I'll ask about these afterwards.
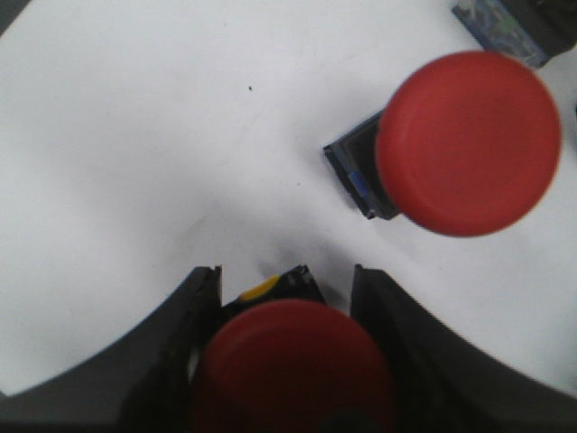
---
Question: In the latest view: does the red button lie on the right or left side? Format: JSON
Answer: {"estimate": "right"}

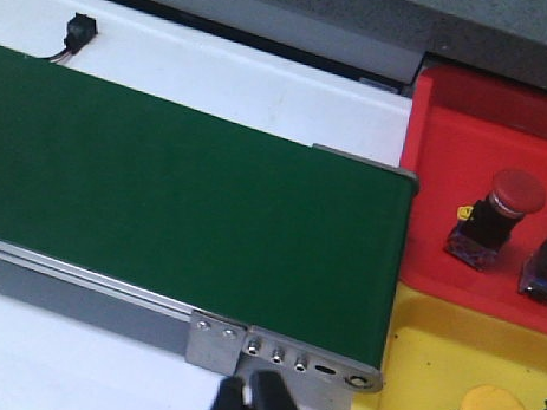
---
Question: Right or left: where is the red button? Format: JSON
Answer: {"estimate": "right"}

